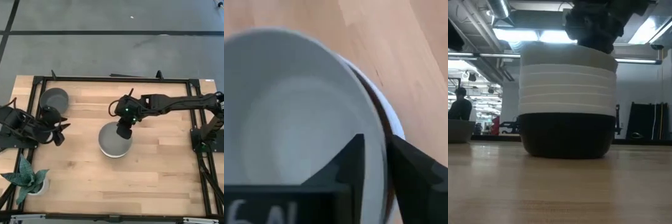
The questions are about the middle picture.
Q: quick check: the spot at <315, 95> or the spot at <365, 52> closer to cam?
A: spot at <315, 95>
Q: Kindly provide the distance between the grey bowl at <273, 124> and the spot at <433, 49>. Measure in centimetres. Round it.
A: 20
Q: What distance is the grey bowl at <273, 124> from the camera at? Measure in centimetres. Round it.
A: 18
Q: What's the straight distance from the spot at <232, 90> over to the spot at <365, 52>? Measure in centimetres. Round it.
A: 17
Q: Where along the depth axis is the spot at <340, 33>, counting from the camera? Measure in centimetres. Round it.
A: 29
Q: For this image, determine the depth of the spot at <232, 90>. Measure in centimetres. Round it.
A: 16
